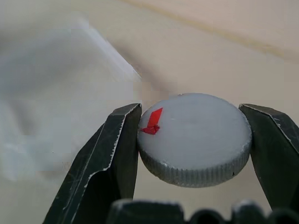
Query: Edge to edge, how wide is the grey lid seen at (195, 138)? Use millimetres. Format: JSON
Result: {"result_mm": 43}
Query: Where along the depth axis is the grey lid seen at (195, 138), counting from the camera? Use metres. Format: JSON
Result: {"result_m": 0.083}
